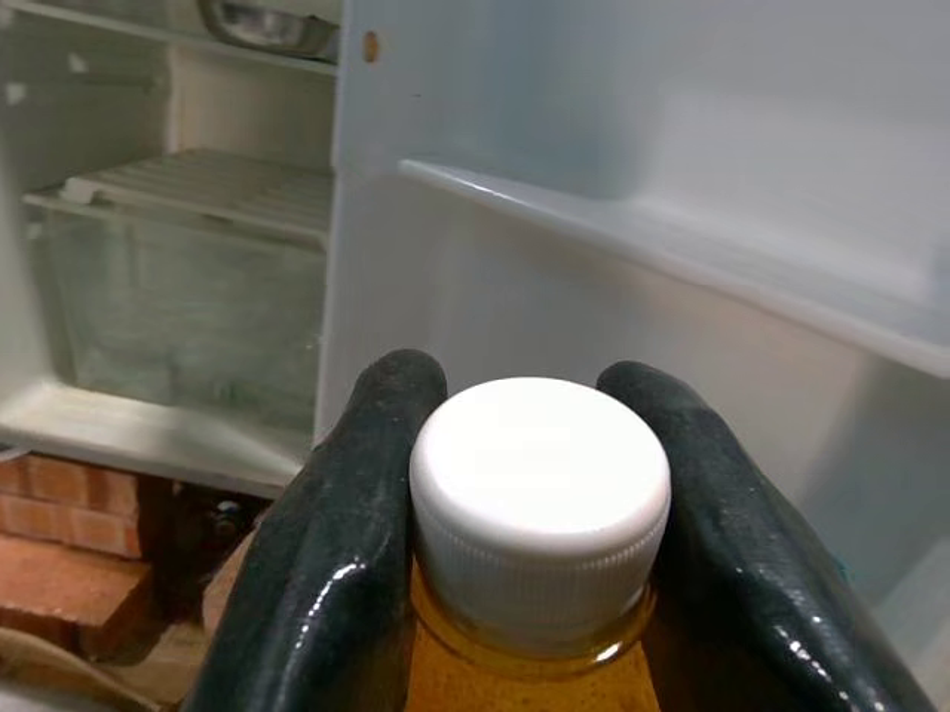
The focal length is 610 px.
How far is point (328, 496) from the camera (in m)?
0.06
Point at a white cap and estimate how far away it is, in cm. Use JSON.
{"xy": [539, 478], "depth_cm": 6.2}
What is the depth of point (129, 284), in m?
0.64
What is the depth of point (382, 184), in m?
0.34
